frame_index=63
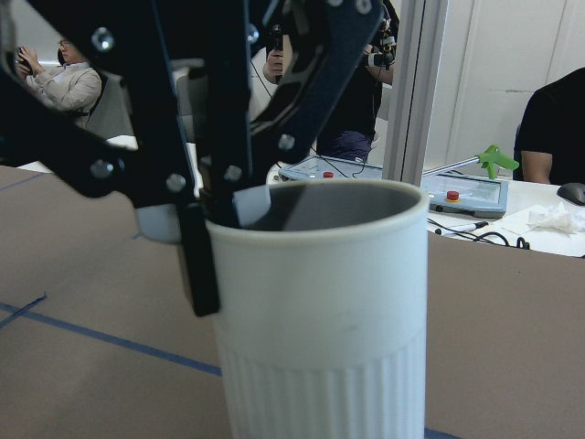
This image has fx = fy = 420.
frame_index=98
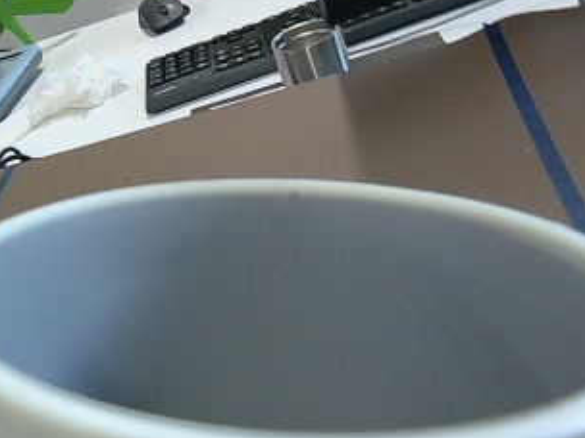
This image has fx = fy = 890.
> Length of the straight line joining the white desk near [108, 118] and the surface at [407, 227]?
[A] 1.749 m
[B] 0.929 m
[B]
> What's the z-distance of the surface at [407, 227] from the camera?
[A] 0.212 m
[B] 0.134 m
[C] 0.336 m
[B]
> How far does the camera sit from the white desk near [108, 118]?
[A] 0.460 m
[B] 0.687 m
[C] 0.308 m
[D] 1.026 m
[D]
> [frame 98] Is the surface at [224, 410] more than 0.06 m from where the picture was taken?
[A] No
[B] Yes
[B]
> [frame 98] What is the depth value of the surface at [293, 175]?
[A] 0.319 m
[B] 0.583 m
[B]
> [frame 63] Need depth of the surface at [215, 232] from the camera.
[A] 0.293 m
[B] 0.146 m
[B]
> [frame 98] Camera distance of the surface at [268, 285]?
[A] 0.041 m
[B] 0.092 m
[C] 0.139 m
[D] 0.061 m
[C]
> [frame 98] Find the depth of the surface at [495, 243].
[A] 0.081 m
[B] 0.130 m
[B]
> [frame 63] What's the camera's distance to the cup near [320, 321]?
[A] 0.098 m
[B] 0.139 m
[B]
